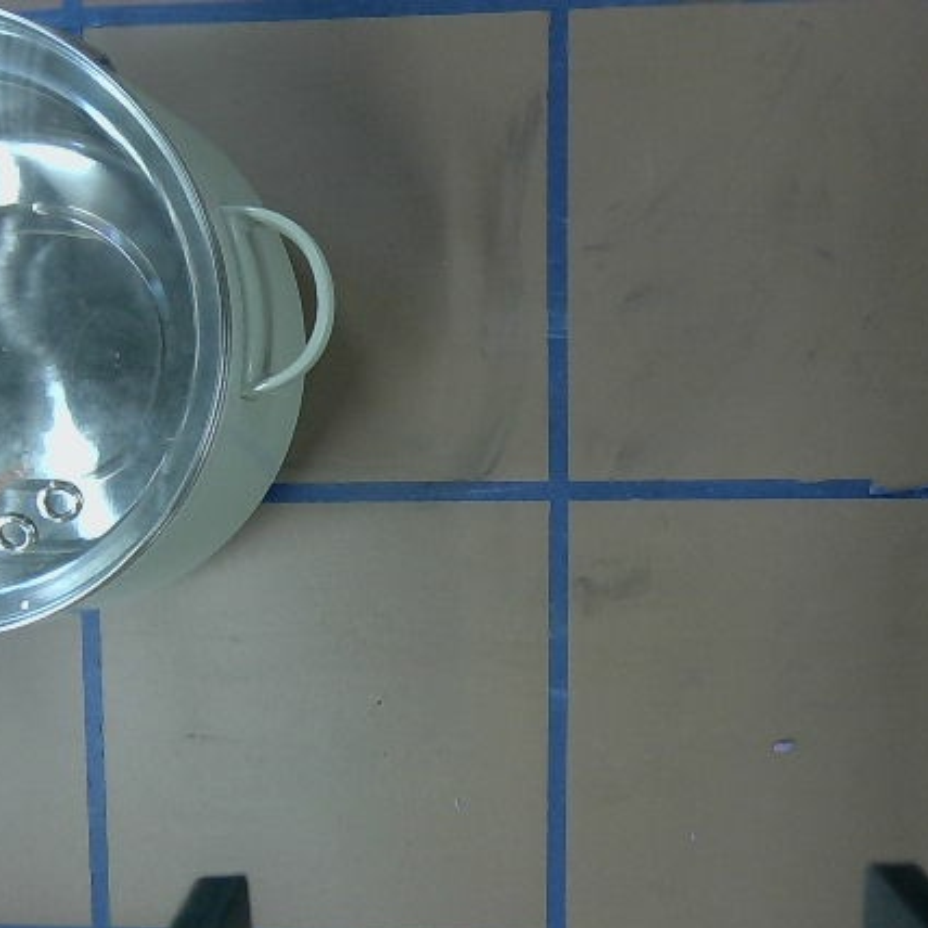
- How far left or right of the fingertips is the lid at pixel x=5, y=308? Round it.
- 20 centimeters left
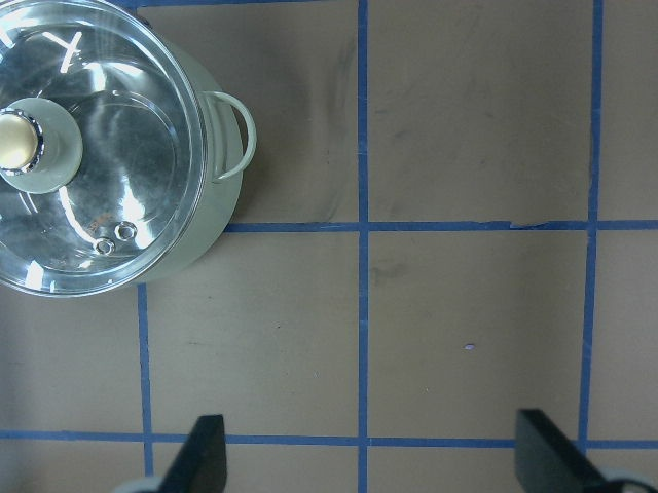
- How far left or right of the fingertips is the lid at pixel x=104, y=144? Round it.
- 21 centimeters left
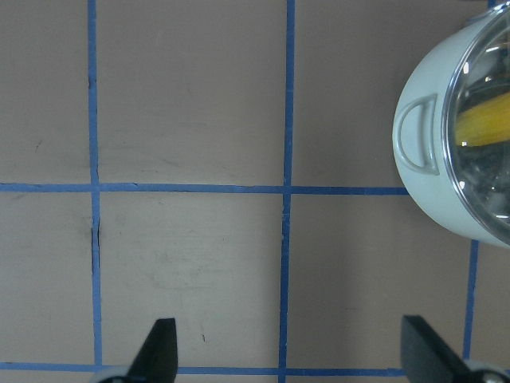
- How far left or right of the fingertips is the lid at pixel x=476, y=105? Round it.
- 21 centimeters right
